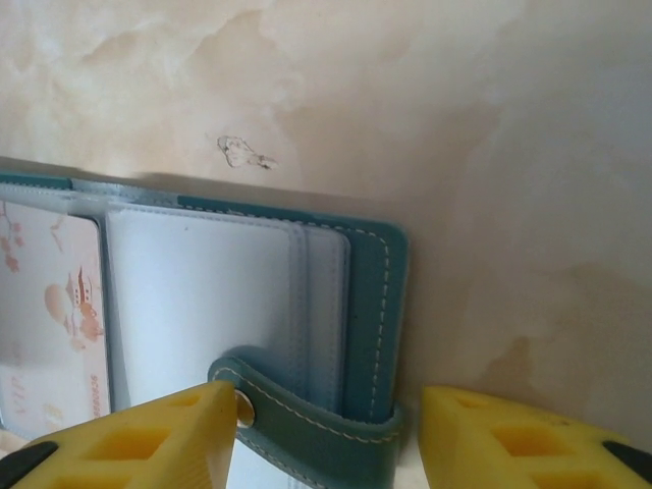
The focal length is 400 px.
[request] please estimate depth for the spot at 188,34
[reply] Roughly 0.094 m.
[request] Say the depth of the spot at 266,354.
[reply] About 0.093 m.
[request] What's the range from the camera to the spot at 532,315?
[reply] Around 0.077 m.
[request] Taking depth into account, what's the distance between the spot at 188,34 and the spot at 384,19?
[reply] approx 0.048 m
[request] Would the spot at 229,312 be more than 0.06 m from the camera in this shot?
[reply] yep
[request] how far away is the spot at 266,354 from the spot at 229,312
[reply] They're about 0.013 m apart.
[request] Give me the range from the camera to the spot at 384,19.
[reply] About 0.076 m from the camera.
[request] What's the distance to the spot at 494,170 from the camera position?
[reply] Around 0.074 m.
